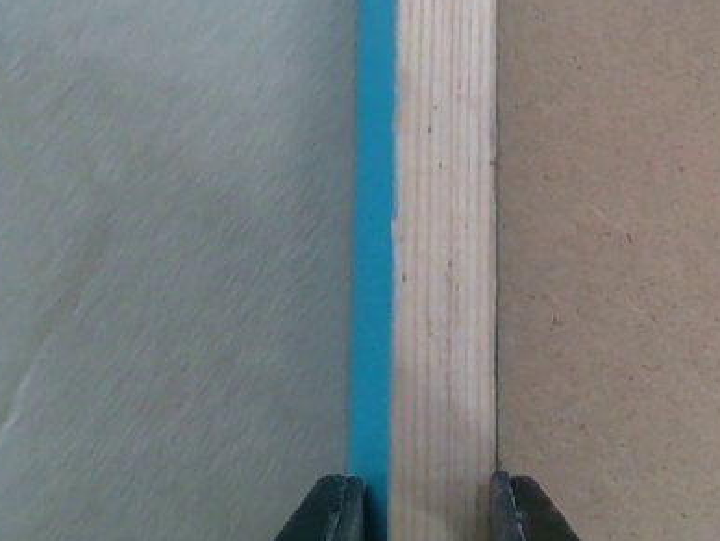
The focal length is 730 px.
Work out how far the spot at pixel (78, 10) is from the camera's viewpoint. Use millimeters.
100

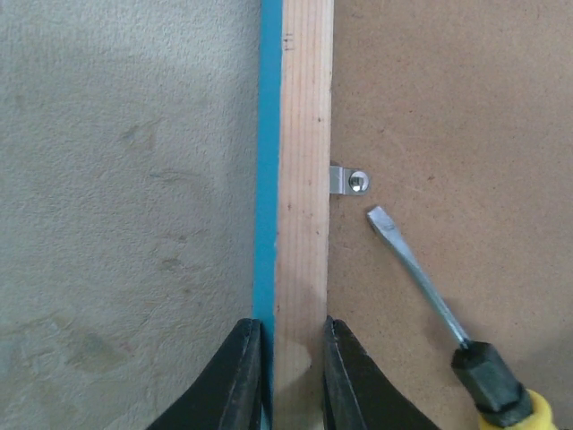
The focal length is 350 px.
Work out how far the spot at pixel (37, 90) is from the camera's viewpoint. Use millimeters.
84

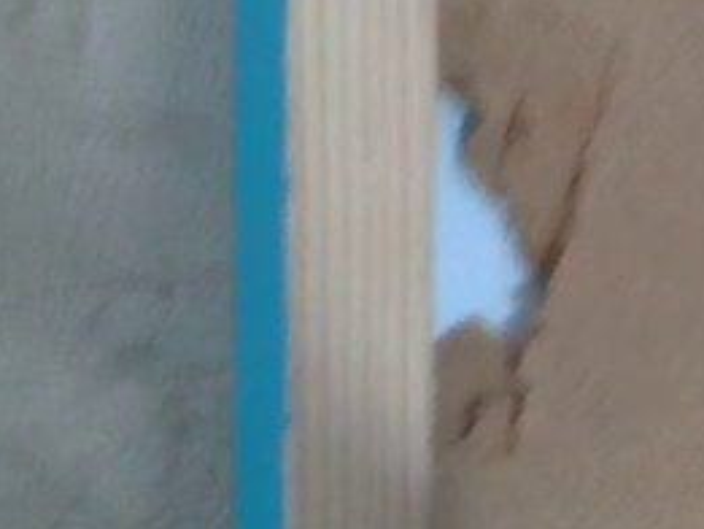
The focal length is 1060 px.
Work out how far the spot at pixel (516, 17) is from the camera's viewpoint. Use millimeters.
113

